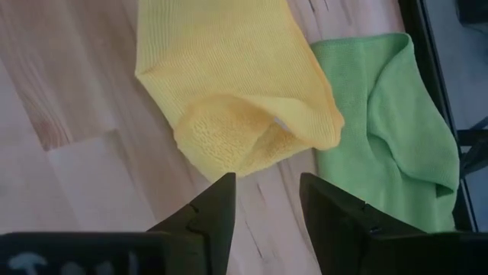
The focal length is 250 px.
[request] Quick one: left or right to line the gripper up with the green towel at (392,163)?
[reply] right
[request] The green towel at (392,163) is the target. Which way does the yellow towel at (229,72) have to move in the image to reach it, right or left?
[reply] right
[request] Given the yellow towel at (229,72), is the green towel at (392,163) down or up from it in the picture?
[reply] down
